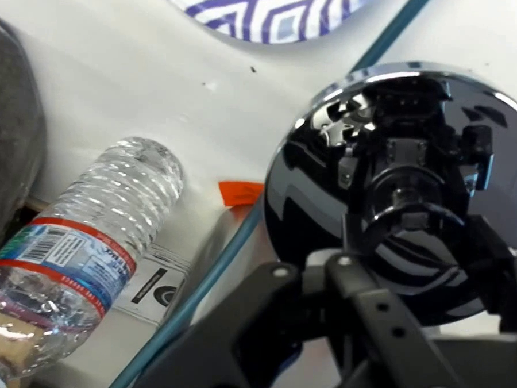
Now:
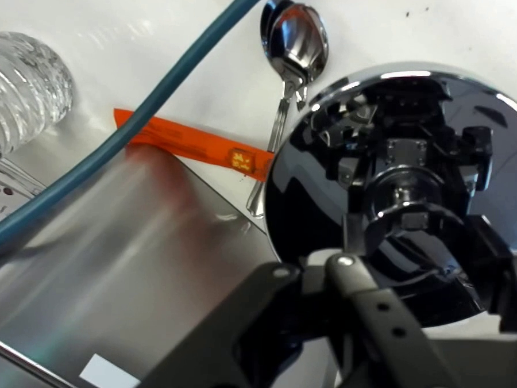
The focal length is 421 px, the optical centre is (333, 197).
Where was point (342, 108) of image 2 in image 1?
moved
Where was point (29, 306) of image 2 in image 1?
hidden
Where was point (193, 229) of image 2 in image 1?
hidden
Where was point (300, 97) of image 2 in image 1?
hidden
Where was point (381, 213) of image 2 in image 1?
moved
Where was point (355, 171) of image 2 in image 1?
moved
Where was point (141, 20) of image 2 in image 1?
[233, 110]
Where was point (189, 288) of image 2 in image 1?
hidden
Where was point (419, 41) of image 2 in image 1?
hidden
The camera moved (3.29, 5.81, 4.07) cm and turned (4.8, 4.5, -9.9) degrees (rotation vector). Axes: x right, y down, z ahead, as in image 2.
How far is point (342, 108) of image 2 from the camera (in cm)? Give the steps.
Match in image 1: it moved, so can't triangulate
Depth ≈ 17.5 cm
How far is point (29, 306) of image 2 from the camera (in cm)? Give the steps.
Match in image 1: hidden, so can't triangulate
Depth ≈ 20.1 cm
